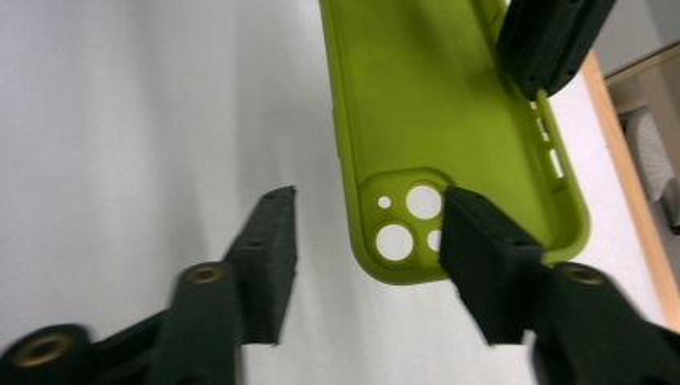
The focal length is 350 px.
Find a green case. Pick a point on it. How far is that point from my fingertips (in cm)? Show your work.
Where the fingertips would meet: at (367, 212), depth ≈ 11.2 cm
Green case: at (440, 125), depth ≈ 13.6 cm
Ahead = object depth − fingertip depth = 13.6 − 11.2 = 2.4 cm
Right of the fingertips ≈ 3.1 cm
Down from the fingertips ≈ -3.2 cm
Distance = √(ahead² + right² + down²) = √(2.4² + 3.1² + (-3.2)²) = 5.1 cm
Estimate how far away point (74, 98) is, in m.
0.157
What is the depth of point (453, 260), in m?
0.090
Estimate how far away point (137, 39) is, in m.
0.175
